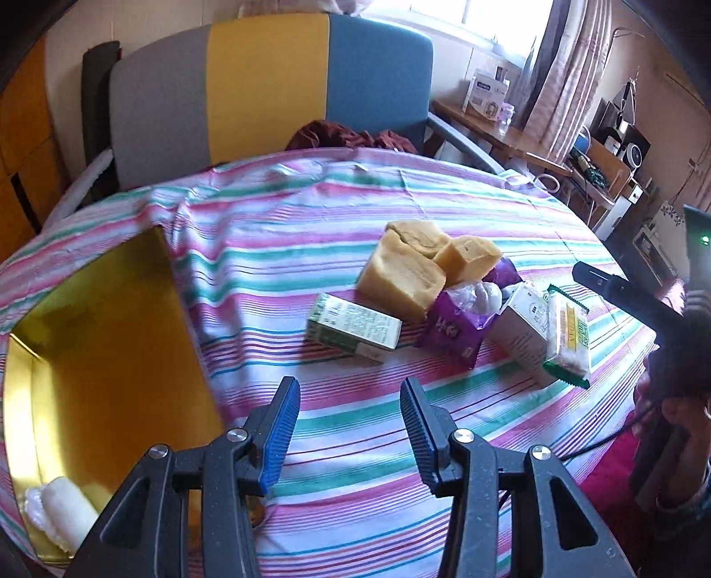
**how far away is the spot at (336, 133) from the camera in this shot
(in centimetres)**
53.5

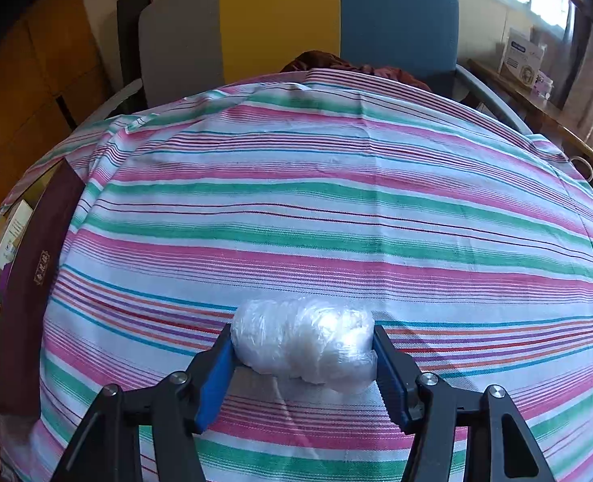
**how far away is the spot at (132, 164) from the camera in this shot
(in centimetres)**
22.5

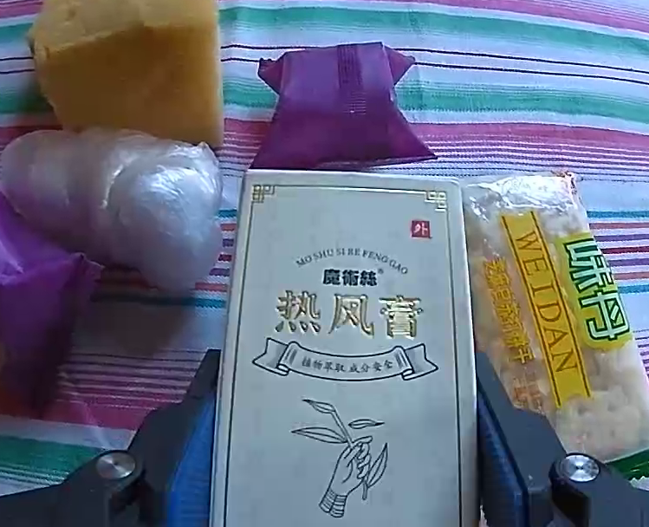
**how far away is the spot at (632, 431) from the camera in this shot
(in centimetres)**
12.6

